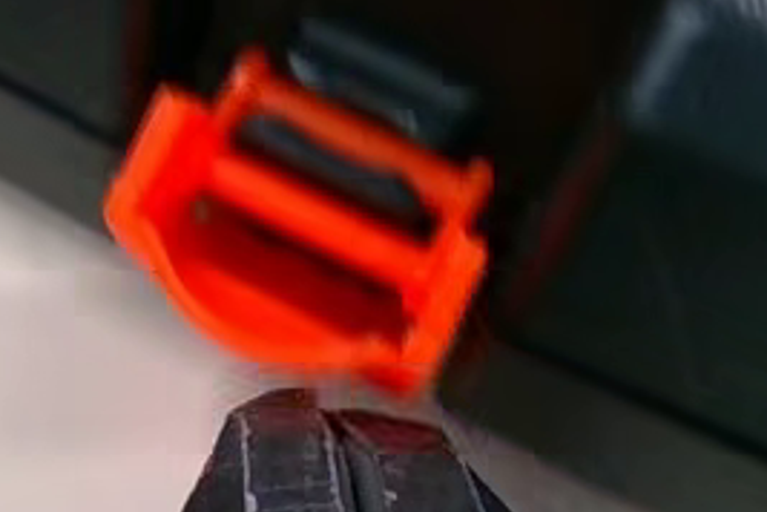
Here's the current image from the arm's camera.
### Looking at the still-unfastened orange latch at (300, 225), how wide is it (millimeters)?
about 29 millimeters

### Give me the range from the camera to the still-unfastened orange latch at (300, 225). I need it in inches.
about 3.5 inches

